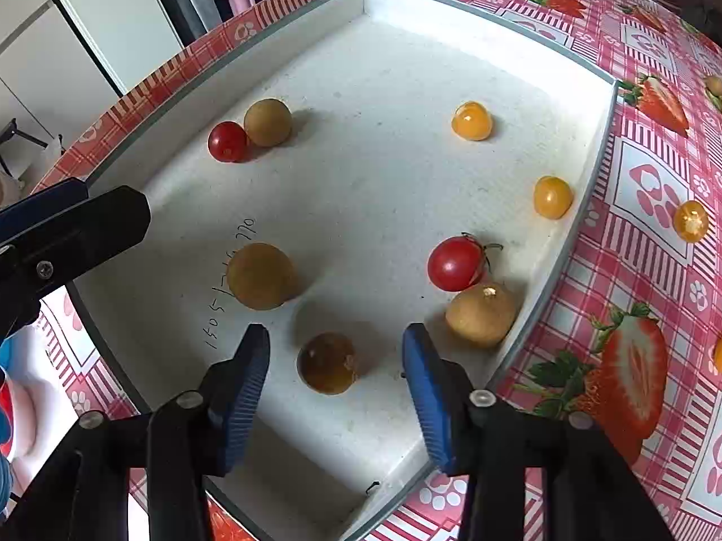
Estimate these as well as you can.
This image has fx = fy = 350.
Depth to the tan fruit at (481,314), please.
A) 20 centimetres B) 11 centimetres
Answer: B
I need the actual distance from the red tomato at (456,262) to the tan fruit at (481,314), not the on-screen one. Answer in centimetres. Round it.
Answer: 2 centimetres
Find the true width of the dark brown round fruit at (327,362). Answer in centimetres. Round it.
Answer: 2 centimetres
